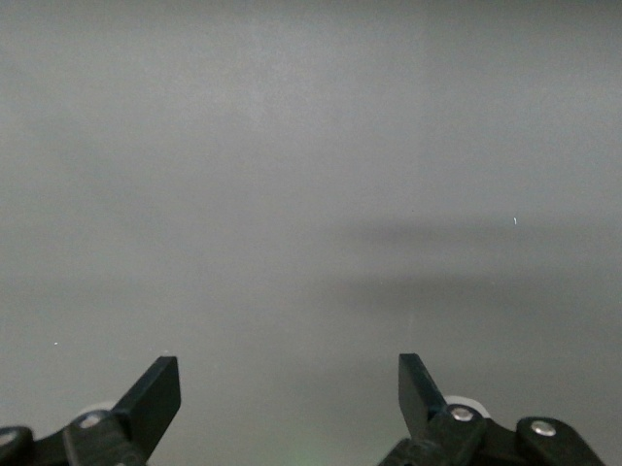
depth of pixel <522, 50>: 446 mm
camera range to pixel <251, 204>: 522 mm
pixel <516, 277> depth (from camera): 513 mm
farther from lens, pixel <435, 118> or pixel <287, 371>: pixel <287, 371>
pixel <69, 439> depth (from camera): 98 mm
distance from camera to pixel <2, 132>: 528 mm
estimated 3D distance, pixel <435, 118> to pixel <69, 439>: 479 mm
